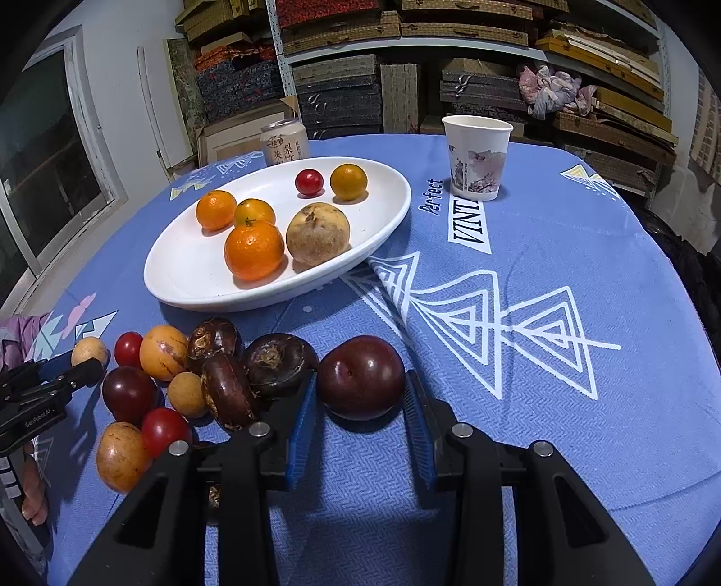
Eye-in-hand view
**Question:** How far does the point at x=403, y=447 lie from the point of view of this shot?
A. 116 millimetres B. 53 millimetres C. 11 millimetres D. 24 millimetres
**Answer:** A

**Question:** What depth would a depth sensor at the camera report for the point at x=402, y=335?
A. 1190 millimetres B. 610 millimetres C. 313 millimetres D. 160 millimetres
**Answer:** D

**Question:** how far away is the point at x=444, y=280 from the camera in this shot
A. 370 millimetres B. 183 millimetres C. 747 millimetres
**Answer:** B

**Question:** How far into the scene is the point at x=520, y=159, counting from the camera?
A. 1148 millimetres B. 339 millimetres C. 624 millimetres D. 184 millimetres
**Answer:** B

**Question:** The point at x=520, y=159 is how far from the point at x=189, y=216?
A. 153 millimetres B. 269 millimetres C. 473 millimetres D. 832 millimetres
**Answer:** C

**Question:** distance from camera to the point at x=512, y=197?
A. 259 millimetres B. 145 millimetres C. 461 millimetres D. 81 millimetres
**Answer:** A

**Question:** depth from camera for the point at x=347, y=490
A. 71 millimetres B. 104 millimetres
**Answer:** B

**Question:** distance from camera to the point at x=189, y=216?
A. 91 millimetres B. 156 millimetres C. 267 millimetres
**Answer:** C

